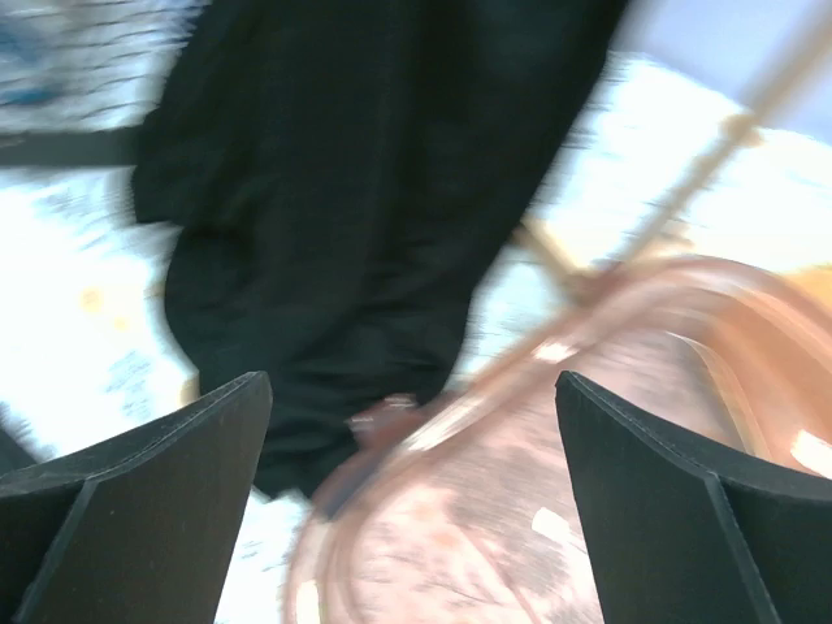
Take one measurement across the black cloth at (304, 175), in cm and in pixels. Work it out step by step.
Real span ≈ 31.3 cm
Opposite edges: (160, 104), (487, 266)
Apparent span = √((487 - 160)² + (266 - 104)²) = 365 px
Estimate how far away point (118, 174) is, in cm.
52.6
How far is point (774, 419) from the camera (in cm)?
40.4
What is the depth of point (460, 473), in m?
0.42
